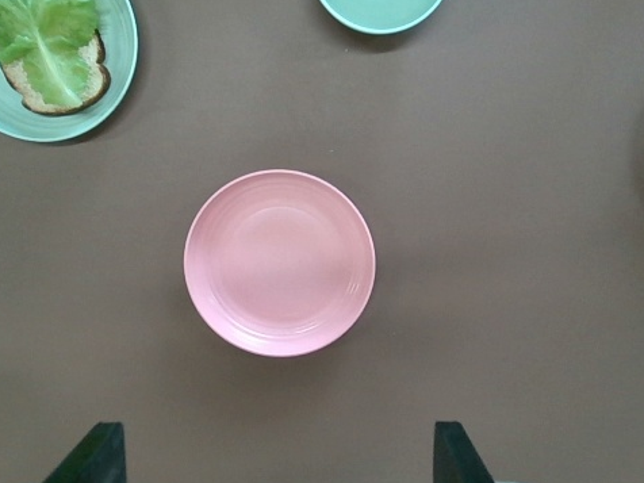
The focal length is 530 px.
Operator: What's the distance to the spot at x=11, y=284 from the camera position? Report lengths in cm. Round it.
Robot: Approx. 57 centimetres
Operator: What's the distance to the spot at x=311, y=299 from the camera position? Report lengths in cm. Round it.
Robot: Approx. 57 centimetres
Operator: What's the distance to the spot at x=221, y=158 from the camera position? Report lengths in cm. Round it.
Robot: Approx. 55 centimetres
Operator: What's the distance to the spot at x=173, y=144 from the camera position? Report lengths in cm. Round it.
Robot: Approx. 55 centimetres
Operator: What's the distance to the spot at x=429, y=19 from the camera position? Report lengths in cm. Round it.
Robot: Approx. 53 centimetres
Operator: What's the distance to the spot at x=338, y=288 from the camera position? Report lengths in cm. Round it.
Robot: Approx. 57 centimetres
